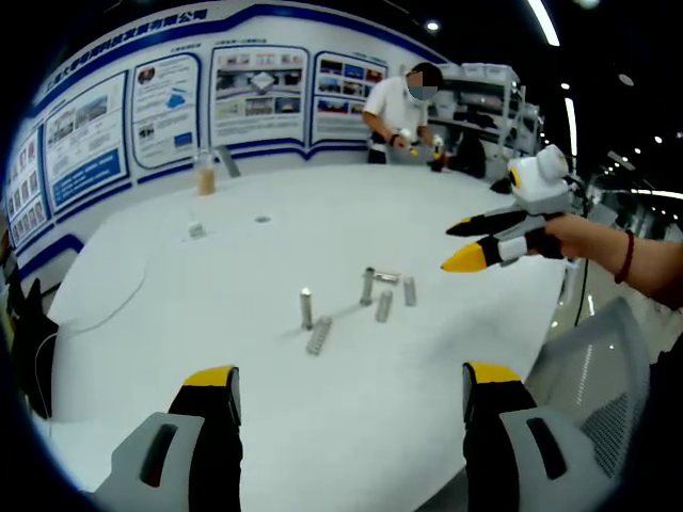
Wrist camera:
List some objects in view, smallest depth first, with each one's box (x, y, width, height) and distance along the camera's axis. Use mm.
silver metal cylinder: [300, 288, 14, 43], 243 mm
silver metal cylinder: [306, 316, 26, 39], 266 mm
silver metal cylinder: [376, 290, 17, 33], 300 mm
silver metal cylinder: [360, 268, 15, 38], 311 mm
silver metal cylinder: [403, 277, 13, 29], 354 mm
silver metal cylinder: [375, 271, 25, 14], 362 mm
white storage box: [432, 90, 25, 29], 2047 mm

